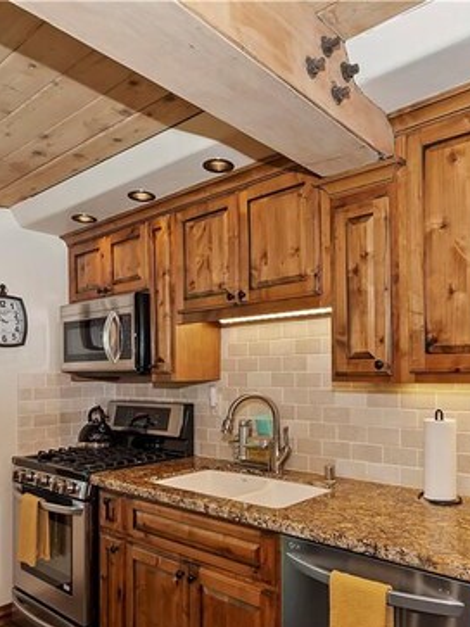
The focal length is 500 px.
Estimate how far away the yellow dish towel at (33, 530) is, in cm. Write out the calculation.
Edges: (33, 494), (33, 567)
Real size ≈ 37.8 cm
Size in pixels = 567 - 494 = 73 px
Depth = focal length * real size / size in pixels = 500 * 37.8 / 73 = 258.9 cm
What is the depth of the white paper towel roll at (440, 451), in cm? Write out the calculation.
Edges: (440, 409), (440, 503)
Real size ≈ 33.7 cm
Size in pixels = 503 - 409 = 94 px
Depth = focal length * real size / size in pixels = 500 * 33.7 / 94 = 179.3 cm
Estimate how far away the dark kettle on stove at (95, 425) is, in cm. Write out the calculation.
Edges: (97, 404), (98, 446)
Real size ≈ 26.1 cm
Size in pixels = sqrt((98 - 97)^2 + (446 - 404)^2) = 42 px
Depth = focal length * real size / size in pixels = 500 * 26.1 / 42 = 310.7 cm
